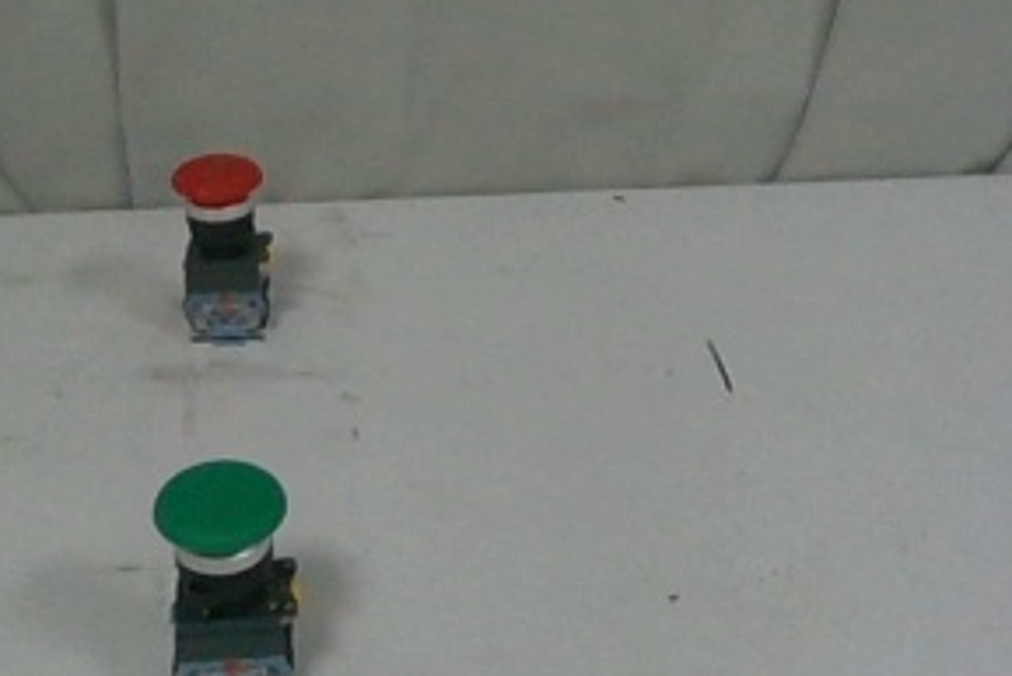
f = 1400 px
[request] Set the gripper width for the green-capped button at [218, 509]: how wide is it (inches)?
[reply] The green-capped button at [218, 509]: about 1.4 in.
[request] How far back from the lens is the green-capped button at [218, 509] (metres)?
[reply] It's 0.406 m away.
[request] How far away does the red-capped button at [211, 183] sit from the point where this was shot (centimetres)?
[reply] The camera is 58.1 cm from the red-capped button at [211, 183].
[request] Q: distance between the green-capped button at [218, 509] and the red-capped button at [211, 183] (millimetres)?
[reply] approx 207 mm
